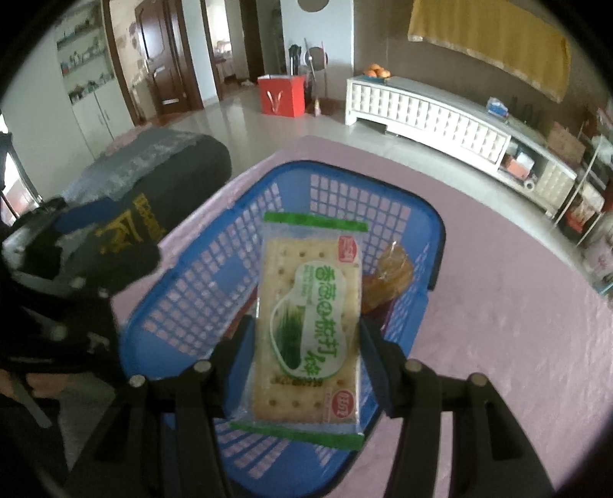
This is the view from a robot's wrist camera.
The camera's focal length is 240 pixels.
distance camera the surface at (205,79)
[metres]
It's 1.847 metres away.
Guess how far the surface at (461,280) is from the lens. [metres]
Depth: 0.280 metres.
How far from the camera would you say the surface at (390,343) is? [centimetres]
It's roughly 9.0 centimetres from the lens.
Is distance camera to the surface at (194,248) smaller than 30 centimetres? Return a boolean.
True
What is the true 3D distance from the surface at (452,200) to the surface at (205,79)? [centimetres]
Somewhere around 278.5 centimetres.
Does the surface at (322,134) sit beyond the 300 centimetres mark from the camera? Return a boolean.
False
